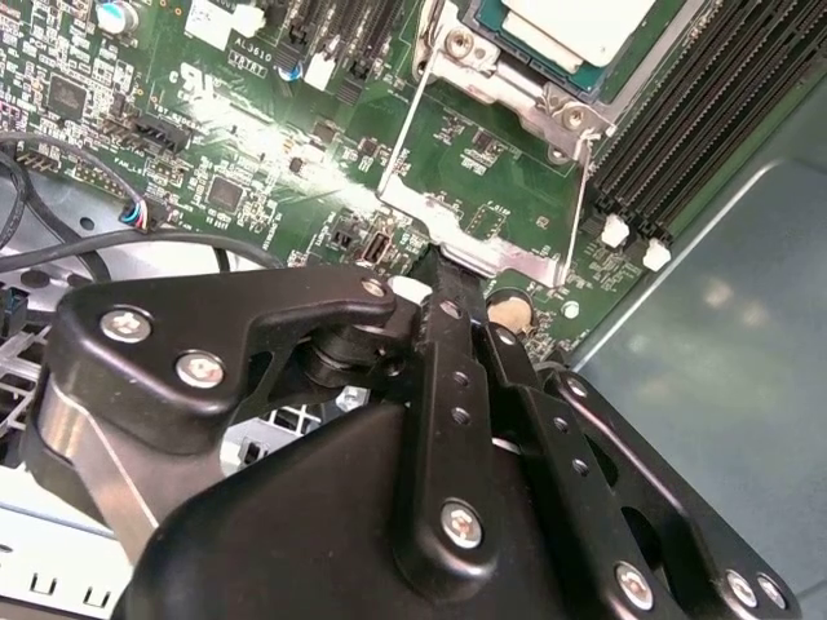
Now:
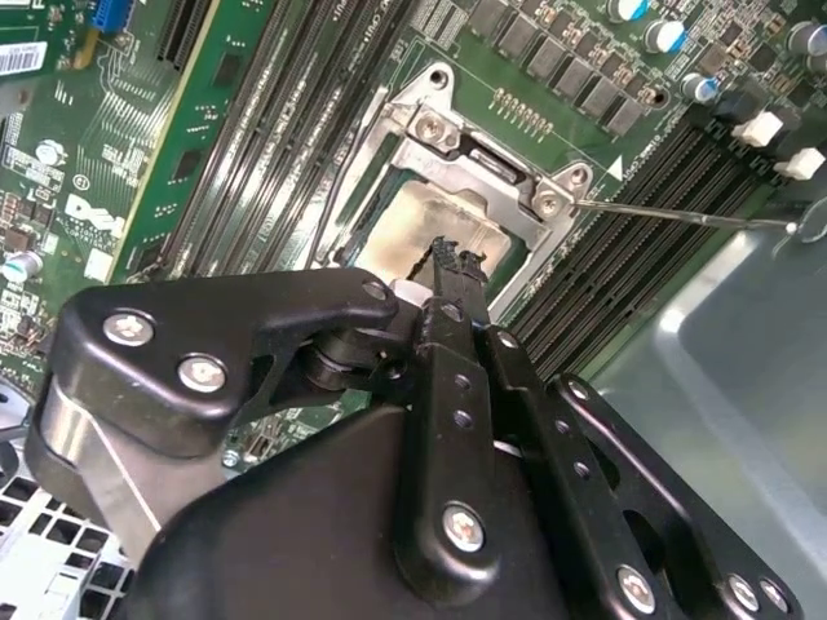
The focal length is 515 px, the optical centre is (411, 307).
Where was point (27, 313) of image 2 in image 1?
[121, 90]
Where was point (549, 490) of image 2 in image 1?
on the gripper
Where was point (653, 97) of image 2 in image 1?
out of view
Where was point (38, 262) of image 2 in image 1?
[133, 16]
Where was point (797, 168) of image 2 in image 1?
out of view
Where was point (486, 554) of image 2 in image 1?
on the gripper
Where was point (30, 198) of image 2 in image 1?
out of view
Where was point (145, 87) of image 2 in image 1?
out of view
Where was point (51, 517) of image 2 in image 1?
hidden
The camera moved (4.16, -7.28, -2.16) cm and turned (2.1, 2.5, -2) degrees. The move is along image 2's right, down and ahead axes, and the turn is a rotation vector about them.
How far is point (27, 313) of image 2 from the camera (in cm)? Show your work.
Same point in image 1: (121, 90)
Lens distortion: small
With the camera's turn undone = (121, 90) rotated by (-2.1, -2.5, 2) degrees = (103, 96)
Shift in y = 96 - 313 = -217 px
Pixels from centre = 96 - 307 = -211 px
Depth = (focal length * move down - pixels from centre * move ahead) / shift = (515 * (-7.28) - (-211) * (-2.16)) / (-217) = (-3749.2 - 455.76) / (-217) = -4204.96 / (-217) = 19.4 cm
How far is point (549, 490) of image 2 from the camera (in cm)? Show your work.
Same point in image 1: it moves with the camera, so can't triangulate
Depth by eye ≈ 8.0 cm
